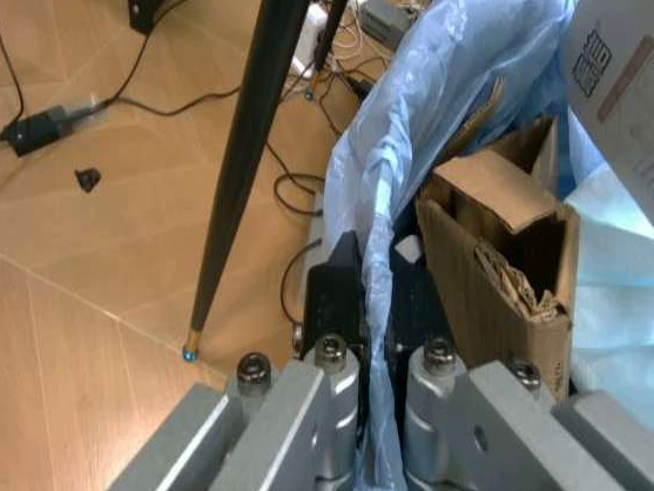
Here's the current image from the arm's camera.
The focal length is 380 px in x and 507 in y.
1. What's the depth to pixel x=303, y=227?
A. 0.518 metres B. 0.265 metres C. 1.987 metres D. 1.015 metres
D.
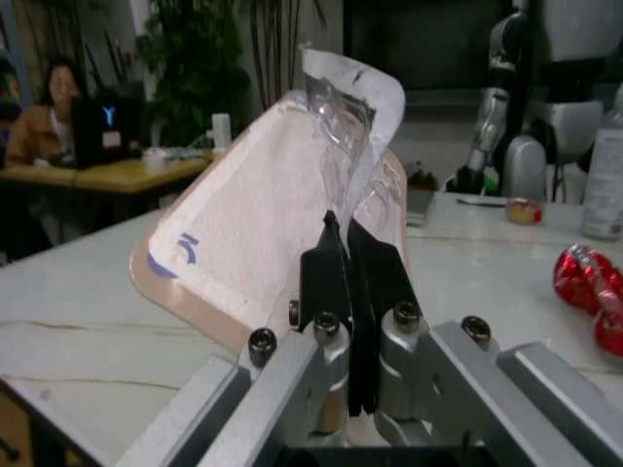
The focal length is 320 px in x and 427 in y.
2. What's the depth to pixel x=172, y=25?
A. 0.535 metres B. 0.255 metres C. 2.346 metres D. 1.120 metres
C.
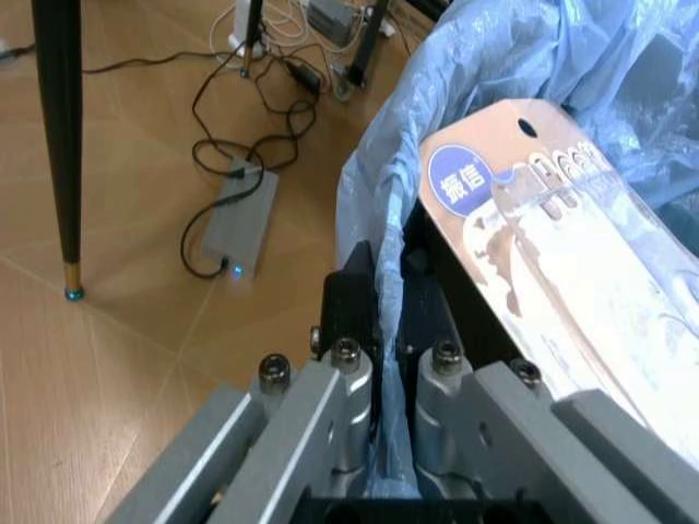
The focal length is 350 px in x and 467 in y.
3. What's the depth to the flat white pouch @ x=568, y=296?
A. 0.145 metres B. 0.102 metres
B.
